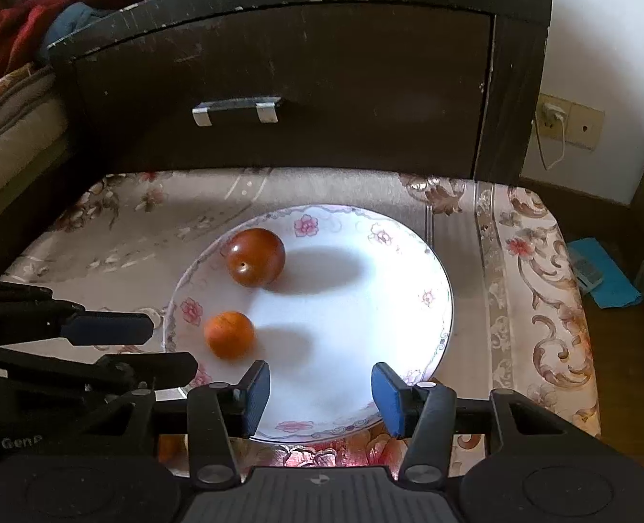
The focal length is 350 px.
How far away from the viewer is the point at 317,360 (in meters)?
0.216

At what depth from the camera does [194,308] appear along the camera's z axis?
0.774 ft

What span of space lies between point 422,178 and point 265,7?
0.215 metres

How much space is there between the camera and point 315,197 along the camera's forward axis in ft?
1.097

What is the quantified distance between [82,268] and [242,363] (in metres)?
0.231

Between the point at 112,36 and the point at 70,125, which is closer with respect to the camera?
the point at 112,36

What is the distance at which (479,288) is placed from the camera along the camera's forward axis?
0.245m

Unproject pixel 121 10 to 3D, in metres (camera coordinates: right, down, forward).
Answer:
(-0.208, -0.268, 0.259)

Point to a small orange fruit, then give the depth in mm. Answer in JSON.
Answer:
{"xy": [229, 334], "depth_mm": 209}

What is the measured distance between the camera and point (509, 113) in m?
0.259

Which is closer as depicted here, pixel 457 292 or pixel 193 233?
pixel 457 292

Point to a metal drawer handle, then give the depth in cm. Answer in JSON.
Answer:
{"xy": [237, 109], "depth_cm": 30.9}

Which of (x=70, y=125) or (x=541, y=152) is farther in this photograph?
(x=541, y=152)

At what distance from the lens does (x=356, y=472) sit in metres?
0.055

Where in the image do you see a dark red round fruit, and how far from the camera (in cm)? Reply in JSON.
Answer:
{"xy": [255, 256], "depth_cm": 23.8}

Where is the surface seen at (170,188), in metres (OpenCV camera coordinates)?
(-0.176, -0.087, 0.382)

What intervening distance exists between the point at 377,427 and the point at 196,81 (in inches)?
13.60

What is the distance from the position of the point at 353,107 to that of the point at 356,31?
72 millimetres

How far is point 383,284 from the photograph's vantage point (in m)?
0.245

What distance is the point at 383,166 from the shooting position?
333 mm
